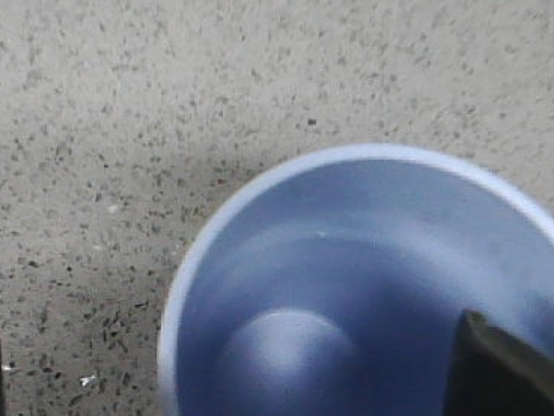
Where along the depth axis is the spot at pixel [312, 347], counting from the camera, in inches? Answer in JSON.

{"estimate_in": 8.9}

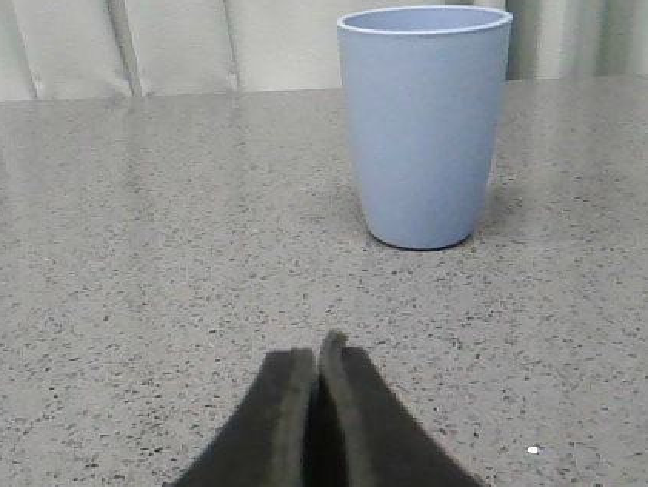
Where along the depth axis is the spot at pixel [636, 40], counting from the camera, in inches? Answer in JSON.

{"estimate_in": 27.0}

